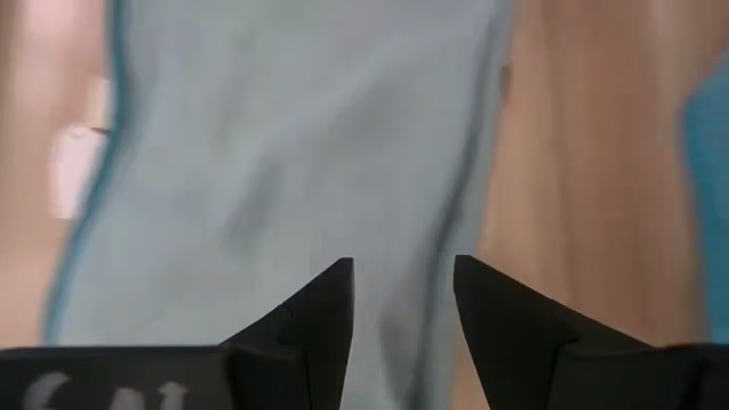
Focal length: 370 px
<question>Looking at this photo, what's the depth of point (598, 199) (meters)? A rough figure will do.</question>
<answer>0.12 m</answer>
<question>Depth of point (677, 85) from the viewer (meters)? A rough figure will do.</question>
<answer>0.12 m</answer>
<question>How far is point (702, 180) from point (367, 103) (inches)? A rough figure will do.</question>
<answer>5 in</answer>
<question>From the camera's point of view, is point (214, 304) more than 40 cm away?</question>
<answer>nope</answer>
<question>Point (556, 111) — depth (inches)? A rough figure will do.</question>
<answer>5 in</answer>
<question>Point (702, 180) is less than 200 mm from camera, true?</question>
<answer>yep</answer>
